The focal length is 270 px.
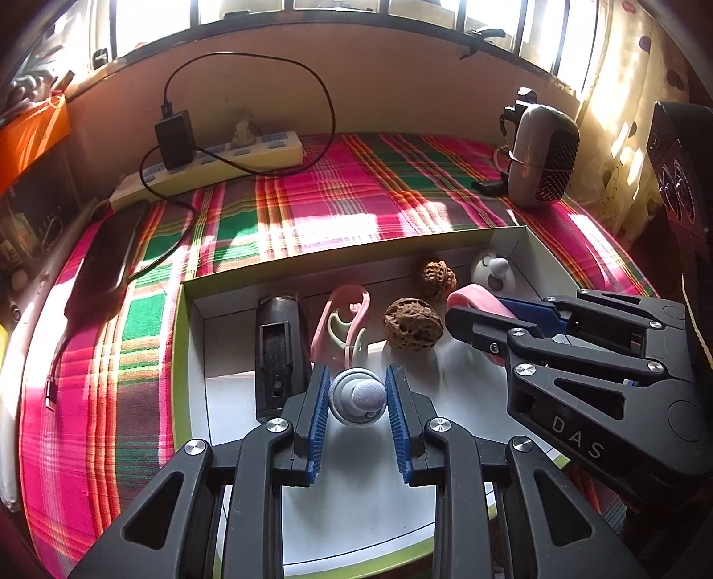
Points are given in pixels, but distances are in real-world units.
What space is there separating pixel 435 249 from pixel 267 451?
0.148 meters

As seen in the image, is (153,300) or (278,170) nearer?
(153,300)

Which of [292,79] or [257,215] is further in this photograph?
[292,79]

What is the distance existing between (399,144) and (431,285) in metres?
0.315

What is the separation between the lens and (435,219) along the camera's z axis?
236mm

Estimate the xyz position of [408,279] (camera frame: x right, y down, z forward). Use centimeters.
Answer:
(3.4, -1.5, 17.9)

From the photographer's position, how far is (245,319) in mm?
154

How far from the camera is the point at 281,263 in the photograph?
141mm

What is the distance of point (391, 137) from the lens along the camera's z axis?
1.273 ft

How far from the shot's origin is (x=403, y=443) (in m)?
0.073

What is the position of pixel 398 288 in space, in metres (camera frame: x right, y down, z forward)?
(0.027, -0.009, 0.175)

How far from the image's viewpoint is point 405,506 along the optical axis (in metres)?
0.099

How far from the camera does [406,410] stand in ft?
0.280

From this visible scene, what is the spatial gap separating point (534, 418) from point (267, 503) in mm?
80

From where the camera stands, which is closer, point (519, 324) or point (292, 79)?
point (519, 324)

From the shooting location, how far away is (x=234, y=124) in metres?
0.322

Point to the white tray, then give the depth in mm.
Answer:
(196, 356), 126 mm

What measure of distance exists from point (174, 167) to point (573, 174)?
2.808 feet

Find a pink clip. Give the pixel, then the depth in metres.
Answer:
[341, 330], 0.141 metres
